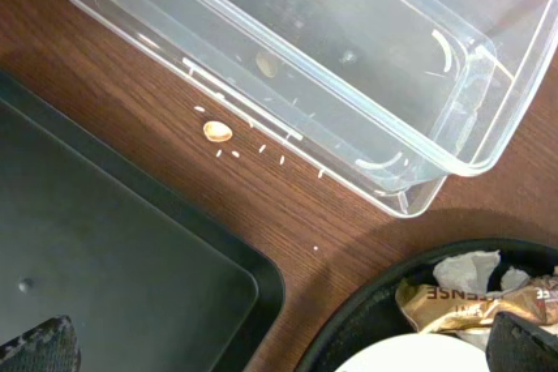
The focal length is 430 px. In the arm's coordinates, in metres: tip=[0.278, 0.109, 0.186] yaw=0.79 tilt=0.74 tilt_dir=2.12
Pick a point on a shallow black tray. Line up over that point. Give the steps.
Shallow black tray: at (368, 321)
Spot straight below the gripper: (222, 311)
Error right in the image ≈ 0.102 m
Error up in the image ≈ -0.006 m
Image right, in the arm's axes = (cos(yaw), sin(yaw)) = (cos(0.79), sin(0.79)) = (0.704, 0.710)
Image up, in the arm's axes = (-sin(yaw), cos(yaw)) = (-0.710, 0.704)
Move = error right * image right + error up * image up = 0.102 * (0.704, 0.710) + (-0.006) * (-0.710, 0.704) = (0.076, 0.068) m
Target = tip + move = (0.278, 0.109) + (0.076, 0.068) = (0.354, 0.177) m
Distance to move = sqrt(0.076^2 + 0.068^2) = 0.102 m
Lined up before the move (within 0.02 m)? 0.102 >= 0.02, so no
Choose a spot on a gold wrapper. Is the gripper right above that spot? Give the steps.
Gold wrapper: at (556, 299)
Spot straight below the gripper: (222, 311)
Error right in the image ≈ 0.220 m
Error up in the image ≈ 0.010 m
Image right, in the arm's axes = (cos(yaw), sin(yaw)) = (cos(0.79), sin(0.79)) = (0.704, 0.710)
Image up, in the arm's axes = (-sin(yaw), cos(yaw)) = (-0.710, 0.704)
Move = error right * image right + error up * image up = 0.220 * (0.704, 0.710) + 0.010 * (-0.710, 0.704) = (0.148, 0.163) m
Target = tip + move = (0.278, 0.109) + (0.148, 0.163) = (0.426, 0.272) m
Distance to move = sqrt(0.148^2 + 0.163^2) = 0.220 m
Lined up (within 0.02 m)? 0.220 >= 0.02, so no
